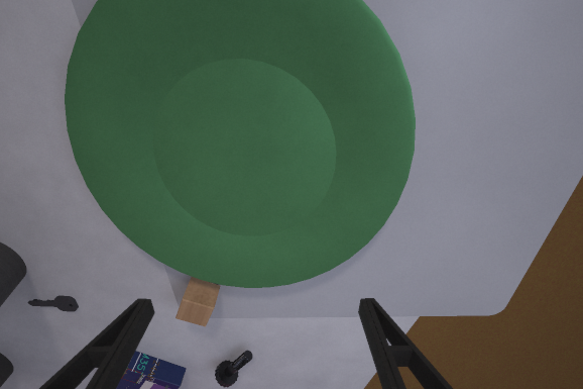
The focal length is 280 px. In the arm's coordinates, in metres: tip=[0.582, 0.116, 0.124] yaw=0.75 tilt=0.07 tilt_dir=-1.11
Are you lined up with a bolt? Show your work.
Bolt: pixel (228, 370)
Going straight down, the gripper lands at: (271, 174)
Error right in the picture ≈ -0.058 m
Error up in the picture ≈ -0.247 m
Picture right, in the arm's axes = (cos(yaw), sin(yaw)) = (cos(0.75), sin(0.75)) = (0.732, 0.682)
Picture up, in the arm's axes = (-sin(yaw), cos(yaw)) = (-0.682, 0.732)
Move = error right × picture right + error up × picture up = -0.058 × (0.732, 0.682) + (-0.247) × (-0.682, 0.732) = (0.126, -0.220) m
New position = tip + move = (0.582, 0.116) + (0.126, -0.220) = (0.708, -0.104) m
Length of the move = √(0.126² + (-0.220)²) = 0.254 m
Lined up (within 0.02 m)? 0.254 ≥ 0.02, so no
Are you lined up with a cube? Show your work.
Cube: pixel (198, 301)
Going straight down, the gripper lands at: (271, 174)
Error right in the picture ≈ -0.069 m
Error up in the picture ≈ -0.115 m
Picture right, in the arm's axes = (cos(yaw), sin(yaw)) = (cos(0.75), sin(0.75)) = (0.732, 0.682)
Picture up, in the arm's axes = (-sin(yaw), cos(yaw)) = (-0.682, 0.732)
Move = error right × picture right + error up × picture up = -0.069 × (0.732, 0.682) + (-0.115) × (-0.682, 0.732) = (0.028, -0.131) m
New position = tip + move = (0.582, 0.116) + (0.028, -0.131) = (0.610, -0.015) m
Length of the move = √(0.028² + (-0.131)²) = 0.134 m
Lined up (within 0.02 m)? 0.134 ≥ 0.02, so no
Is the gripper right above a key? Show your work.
Key: pixel (57, 302)
Going straight down, the gripper lands at: (271, 174)
Error right in the picture ≈ -0.230 m
Error up in the picture ≈ -0.148 m
Picture right, in the arm's axes = (cos(yaw), sin(yaw)) = (cos(0.75), sin(0.75)) = (0.732, 0.682)
Picture up, in the arm's axes = (-sin(yaw), cos(yaw)) = (-0.682, 0.732)
Move = error right × picture right + error up × picture up = -0.230 × (0.732, 0.682) + (-0.148) × (-0.682, 0.732) = (-0.067, -0.265) m
New position = tip + move = (0.582, 0.116) + (-0.067, -0.265) = (0.515, -0.149) m
Length of the move = √((-0.067)² + (-0.265)²) = 0.273 m
Lined up (within 0.02 m)? 0.273 ≥ 0.02, so no
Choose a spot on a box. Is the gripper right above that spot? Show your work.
Box: pixel (144, 388)
Going straight down, the gripper lands at: (271, 174)
Error right in the picture ≈ -0.166 m
Error up in the picture ≈ -0.280 m
Picture right, in the arm's axes = (cos(yaw), sin(yaw)) = (cos(0.75), sin(0.75)) = (0.732, 0.682)
Picture up, in the arm's axes = (-sin(yaw), cos(yaw)) = (-0.682, 0.732)
Move = error right × picture right + error up × picture up = -0.166 × (0.732, 0.682) + (-0.280) × (-0.682, 0.732) = (0.069, -0.318) m
New position = tip + move = (0.582, 0.116) + (0.069, -0.318) = (0.651, -0.202) m
Length of the move = √(0.069² + (-0.318)²) = 0.325 m
Lined up (within 0.02 m)? 0.325 ≥ 0.02, so no
